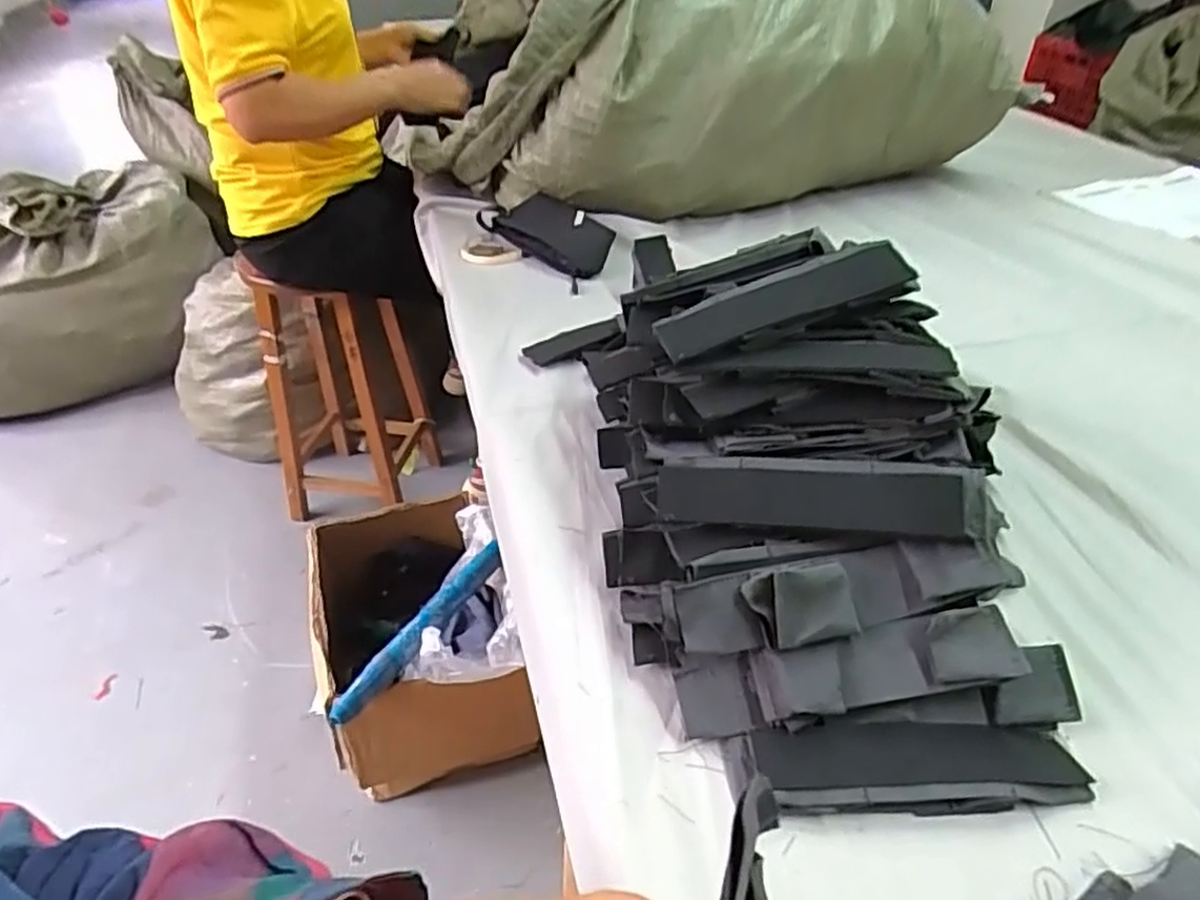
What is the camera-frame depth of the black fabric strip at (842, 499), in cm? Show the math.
Opposite edges: (656, 487), (986, 507)
Physical span across the view ≈ 21.5 cm
Span in the image = √((986 - 656)² + (507 - 487)²) = 331 px
Focal length ≈ 750 px
Depth = focal length · physical span / span in the image = 750 · 21.5 / 331 = 48.7 cm
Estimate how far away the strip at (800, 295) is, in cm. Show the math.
Opposite edges: (656, 340), (905, 259)
Physical span across the view ≈ 19.0 cm
Span in the image = √((905 - 656)² + (340 - 259)²) = 262 px
Depth = focal length · physical span / span in the image = 750 · 19.0 / 262 = 54.4 cm
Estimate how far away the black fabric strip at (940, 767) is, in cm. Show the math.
Opposite edges: (747, 770), (1085, 770)
Physical span across the view ≈ 19.4 cm
Span in the image = 1085 - 747 = 338 px
Depth = focal length · physical span / span in the image = 750 · 19.4 / 338 = 43.0 cm
